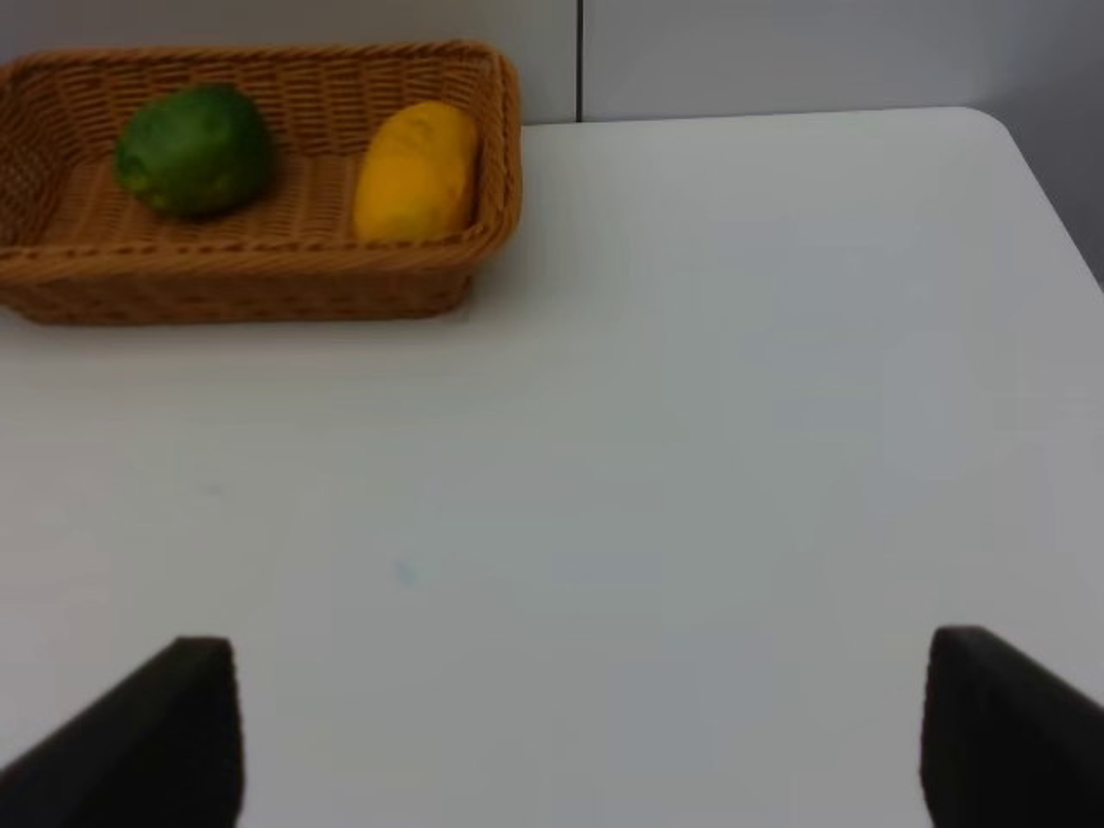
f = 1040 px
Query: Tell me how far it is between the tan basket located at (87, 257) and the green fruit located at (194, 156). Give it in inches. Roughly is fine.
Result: 4
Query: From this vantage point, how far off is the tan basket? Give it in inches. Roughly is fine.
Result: 19
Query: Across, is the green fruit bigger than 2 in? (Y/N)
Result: Y
